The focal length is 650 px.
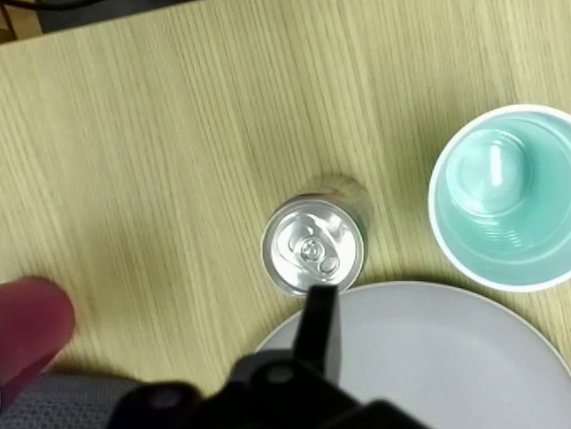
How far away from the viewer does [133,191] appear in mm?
466

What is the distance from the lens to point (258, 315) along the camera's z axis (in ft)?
1.526

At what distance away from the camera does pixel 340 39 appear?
0.426 metres

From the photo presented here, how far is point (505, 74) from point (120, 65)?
252 millimetres

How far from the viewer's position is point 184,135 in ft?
1.489

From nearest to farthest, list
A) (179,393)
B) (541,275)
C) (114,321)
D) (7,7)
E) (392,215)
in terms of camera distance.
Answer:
(179,393) → (541,275) → (392,215) → (114,321) → (7,7)

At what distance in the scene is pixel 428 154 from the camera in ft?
1.403

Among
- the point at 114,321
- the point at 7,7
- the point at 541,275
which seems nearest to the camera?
the point at 541,275

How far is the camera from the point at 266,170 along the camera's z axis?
0.448 m

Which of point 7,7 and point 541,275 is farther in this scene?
point 7,7

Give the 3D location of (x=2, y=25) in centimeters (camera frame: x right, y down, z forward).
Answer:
(-49.1, -33.3, 126.2)

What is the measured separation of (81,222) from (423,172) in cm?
23.7

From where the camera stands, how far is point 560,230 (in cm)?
33.7

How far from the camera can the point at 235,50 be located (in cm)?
43.9

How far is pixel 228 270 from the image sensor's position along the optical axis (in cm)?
46.4

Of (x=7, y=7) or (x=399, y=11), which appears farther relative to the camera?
(x=7, y=7)

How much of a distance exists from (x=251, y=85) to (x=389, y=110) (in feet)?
0.301

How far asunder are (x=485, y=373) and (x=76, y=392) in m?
0.284

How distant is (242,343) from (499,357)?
18.3 cm

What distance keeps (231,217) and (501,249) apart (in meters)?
0.189

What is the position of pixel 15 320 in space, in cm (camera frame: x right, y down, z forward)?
(-15.7, 6.3, 41.3)

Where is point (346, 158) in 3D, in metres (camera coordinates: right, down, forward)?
(0.042, -0.038, 0.437)

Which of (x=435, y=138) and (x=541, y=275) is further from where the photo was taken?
(x=435, y=138)
